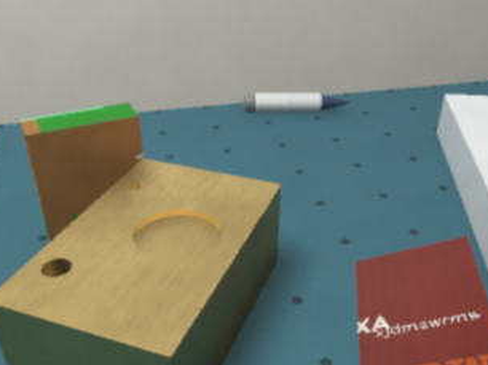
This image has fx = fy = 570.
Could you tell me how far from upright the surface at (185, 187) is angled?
90 deg.
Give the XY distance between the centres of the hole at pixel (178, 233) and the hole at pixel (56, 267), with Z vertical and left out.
5.2 cm.
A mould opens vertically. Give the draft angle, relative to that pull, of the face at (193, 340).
0 deg.
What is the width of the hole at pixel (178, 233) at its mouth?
3.9 cm.
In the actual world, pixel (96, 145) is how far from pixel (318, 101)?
23.1 cm.
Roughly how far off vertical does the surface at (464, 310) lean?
67 deg.
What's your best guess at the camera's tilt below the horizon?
30 deg.
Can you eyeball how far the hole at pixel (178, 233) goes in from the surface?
0.3 cm.
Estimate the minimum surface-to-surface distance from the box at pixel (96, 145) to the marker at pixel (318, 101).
16.4 cm.
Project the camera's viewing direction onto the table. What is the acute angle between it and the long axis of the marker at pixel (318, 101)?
89 deg.
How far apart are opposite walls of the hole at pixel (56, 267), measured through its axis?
1.2 cm.
